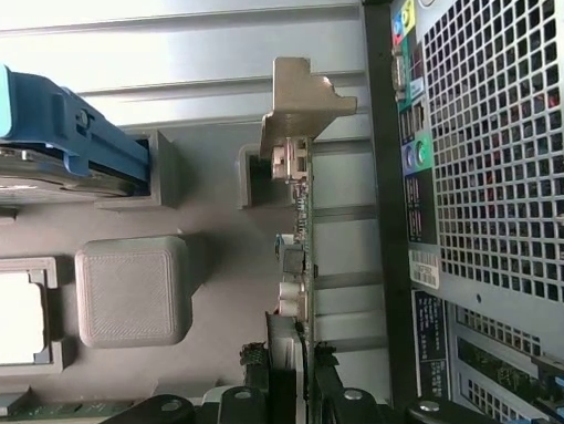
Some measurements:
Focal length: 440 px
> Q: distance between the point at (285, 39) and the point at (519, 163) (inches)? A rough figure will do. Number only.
6
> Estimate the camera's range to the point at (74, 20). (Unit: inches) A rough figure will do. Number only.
10
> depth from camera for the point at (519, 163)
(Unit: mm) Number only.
145
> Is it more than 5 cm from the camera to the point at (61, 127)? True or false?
true
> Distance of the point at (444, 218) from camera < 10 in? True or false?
true
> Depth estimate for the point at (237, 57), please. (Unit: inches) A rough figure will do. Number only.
10
